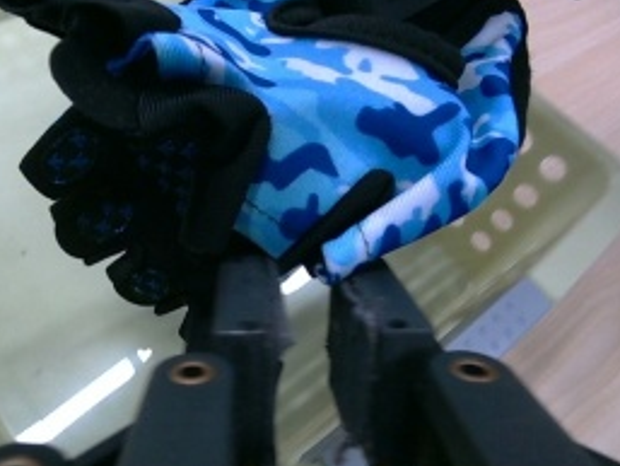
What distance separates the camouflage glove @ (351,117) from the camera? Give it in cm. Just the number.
10.6

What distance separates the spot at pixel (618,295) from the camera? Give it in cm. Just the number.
26.1

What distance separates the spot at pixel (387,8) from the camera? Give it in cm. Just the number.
11.4

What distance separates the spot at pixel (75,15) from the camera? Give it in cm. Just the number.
8.8

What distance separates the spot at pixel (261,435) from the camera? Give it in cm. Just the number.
7.0

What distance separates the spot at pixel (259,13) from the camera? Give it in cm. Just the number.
11.7

